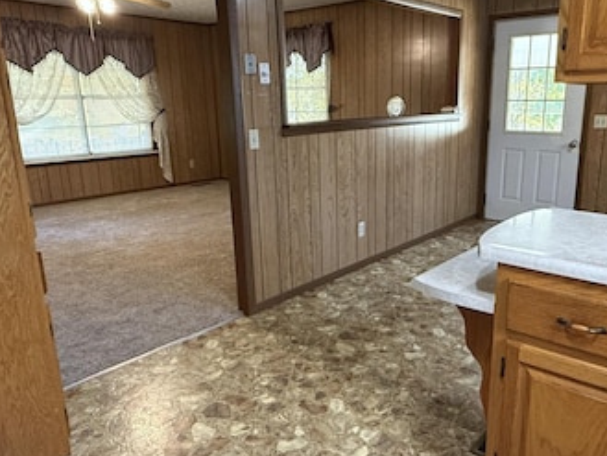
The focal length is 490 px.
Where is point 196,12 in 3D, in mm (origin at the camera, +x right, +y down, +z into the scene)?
(-1328, -2790, 6536)

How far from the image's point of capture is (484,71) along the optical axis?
15.7ft

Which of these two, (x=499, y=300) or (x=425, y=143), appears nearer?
(x=499, y=300)

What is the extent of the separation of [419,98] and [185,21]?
3.79 meters

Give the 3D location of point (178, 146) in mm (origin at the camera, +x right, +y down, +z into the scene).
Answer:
(-1835, -1231, 7699)

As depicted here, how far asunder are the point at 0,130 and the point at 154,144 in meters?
6.20

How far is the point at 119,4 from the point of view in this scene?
237 inches

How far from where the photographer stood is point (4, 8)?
610 centimetres

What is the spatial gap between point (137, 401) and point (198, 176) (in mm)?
5973

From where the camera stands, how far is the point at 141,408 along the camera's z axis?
2292mm

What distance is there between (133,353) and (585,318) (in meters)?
2.34

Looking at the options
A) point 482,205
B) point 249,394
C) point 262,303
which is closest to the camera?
point 249,394

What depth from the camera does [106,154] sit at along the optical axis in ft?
23.5

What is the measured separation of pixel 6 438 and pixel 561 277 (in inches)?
70.0

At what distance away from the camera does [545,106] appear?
449cm

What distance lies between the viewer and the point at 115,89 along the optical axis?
7053 millimetres

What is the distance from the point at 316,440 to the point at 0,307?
1.21 meters

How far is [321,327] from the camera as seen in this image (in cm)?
296

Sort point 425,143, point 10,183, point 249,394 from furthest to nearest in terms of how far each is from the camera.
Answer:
point 425,143 > point 249,394 > point 10,183

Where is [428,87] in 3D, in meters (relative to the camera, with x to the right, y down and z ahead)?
(1.46, -1.60, 5.48)

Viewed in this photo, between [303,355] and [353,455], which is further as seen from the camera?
[303,355]

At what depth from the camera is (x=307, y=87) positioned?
6812 mm

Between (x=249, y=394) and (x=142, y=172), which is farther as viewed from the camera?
(x=142, y=172)
